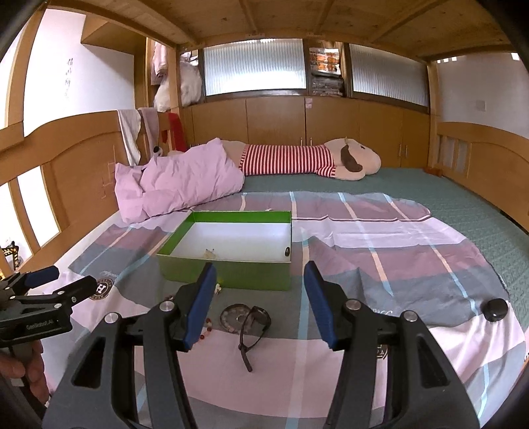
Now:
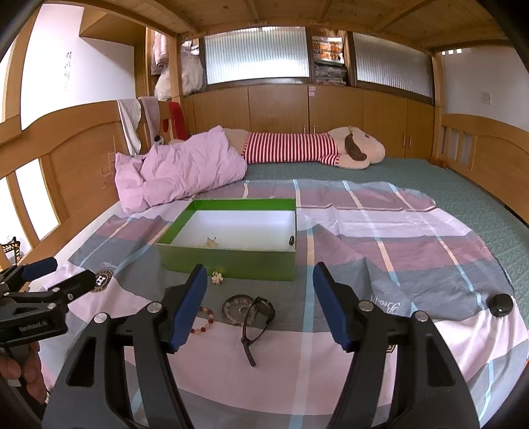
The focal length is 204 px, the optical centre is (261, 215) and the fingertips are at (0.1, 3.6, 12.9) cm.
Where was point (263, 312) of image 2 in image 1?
[260, 321]
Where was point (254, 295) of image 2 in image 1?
[250, 304]
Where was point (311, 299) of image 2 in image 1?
[306, 308]
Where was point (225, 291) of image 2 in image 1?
[223, 301]
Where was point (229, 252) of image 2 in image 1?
[227, 263]
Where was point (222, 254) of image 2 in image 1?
[220, 265]
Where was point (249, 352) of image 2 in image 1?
[246, 358]
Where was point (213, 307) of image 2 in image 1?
[211, 315]
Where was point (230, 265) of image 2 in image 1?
[228, 275]
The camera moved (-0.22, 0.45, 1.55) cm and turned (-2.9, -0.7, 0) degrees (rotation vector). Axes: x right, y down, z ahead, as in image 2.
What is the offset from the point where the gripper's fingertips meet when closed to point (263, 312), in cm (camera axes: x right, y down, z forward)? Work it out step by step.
Same point in image 1: (260, 321)
Lens distortion: too large to triangulate
Depth ≈ 29.7 cm
Right of the camera ≈ 0.3 cm
Down from the camera ≈ 15.5 cm
From the fingertips = (right, down, depth) − fingertips = (0.3, 15.5, 29.7) − (0.1, 3.6, 12.9) = (0.2, 11.9, 16.8) cm
Would the fingertips close on that exact spot? no
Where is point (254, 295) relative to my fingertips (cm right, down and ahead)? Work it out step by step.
Same point in image 1: (250, 304)
Lens distortion: small
With the camera's turn undone = (250, 304) rotated by (2.9, 0.7, 0) degrees = (253, 292)
Disparity in y = 292 − 295 = -3 px, too small to triangulate
Depth ≈ 33.6 cm
Right of the camera ≈ -1.4 cm
Down from the camera ≈ 14.1 cm
From the fingertips = (right, down, depth) − fingertips = (-1.4, 14.1, 33.6) − (0.1, 3.6, 12.9) = (-1.5, 10.5, 20.7) cm
Would the fingertips close on that exact spot? no
